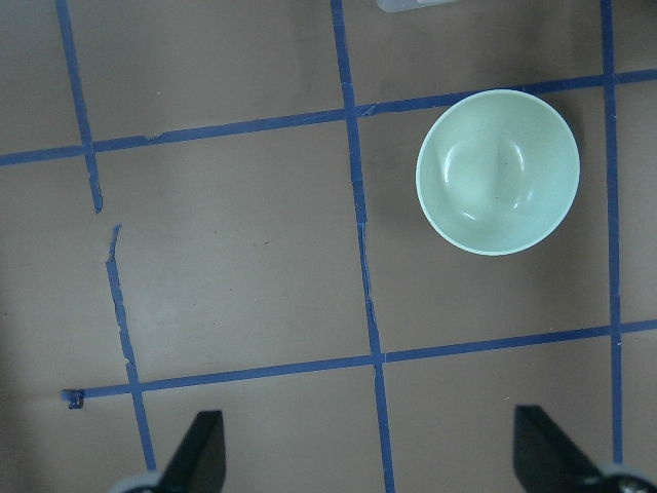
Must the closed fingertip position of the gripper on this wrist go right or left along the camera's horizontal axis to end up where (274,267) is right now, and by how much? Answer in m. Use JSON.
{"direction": "left", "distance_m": 0.066}

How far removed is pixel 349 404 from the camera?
48.5cm

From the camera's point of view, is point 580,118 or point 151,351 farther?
point 151,351

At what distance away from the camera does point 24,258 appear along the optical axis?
1.506 ft

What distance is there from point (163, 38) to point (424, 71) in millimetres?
235

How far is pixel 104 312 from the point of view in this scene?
46.8 cm

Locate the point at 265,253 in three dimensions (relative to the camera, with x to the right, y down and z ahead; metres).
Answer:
(-0.063, 0.006, 0.459)

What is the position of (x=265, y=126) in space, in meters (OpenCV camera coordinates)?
(-0.060, -0.110, 0.439)

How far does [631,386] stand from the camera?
0.48 metres

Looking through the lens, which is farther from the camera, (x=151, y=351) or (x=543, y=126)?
(x=151, y=351)

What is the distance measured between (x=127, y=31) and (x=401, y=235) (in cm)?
31.0

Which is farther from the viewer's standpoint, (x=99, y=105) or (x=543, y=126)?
(x=99, y=105)

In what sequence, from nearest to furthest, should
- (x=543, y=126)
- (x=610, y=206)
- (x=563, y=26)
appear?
(x=543, y=126), (x=563, y=26), (x=610, y=206)

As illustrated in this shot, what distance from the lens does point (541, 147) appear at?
0.41 meters

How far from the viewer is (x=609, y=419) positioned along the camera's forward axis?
48.8cm

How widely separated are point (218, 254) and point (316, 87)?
0.18 meters

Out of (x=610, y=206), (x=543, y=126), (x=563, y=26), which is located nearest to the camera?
(x=543, y=126)

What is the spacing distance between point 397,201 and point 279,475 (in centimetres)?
30.8

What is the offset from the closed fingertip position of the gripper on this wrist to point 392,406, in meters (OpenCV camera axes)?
(0.051, 0.105, 0.326)

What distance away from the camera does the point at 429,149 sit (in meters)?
0.41

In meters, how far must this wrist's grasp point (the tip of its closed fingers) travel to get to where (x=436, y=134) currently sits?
0.30

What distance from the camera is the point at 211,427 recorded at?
133mm

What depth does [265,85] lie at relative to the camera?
1.419 feet

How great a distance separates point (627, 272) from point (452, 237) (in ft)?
0.65

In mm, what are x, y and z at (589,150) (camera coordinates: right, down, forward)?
(241, -89, 443)

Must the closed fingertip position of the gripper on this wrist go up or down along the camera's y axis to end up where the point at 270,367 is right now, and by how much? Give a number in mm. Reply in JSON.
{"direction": "down", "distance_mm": 63}

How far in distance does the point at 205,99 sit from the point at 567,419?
1.562 ft
